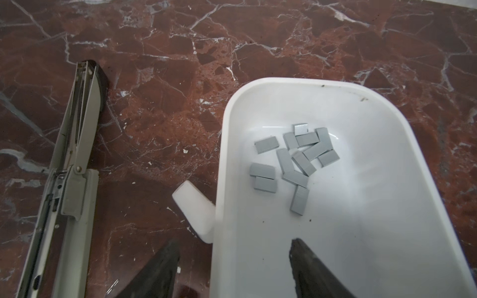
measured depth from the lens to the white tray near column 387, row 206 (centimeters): 15.9
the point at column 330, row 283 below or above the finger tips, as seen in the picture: below
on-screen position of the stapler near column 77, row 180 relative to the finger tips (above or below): above
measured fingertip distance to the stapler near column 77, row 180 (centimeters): 17.2
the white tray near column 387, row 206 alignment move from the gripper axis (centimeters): 14.8 to the right / 2.8 down
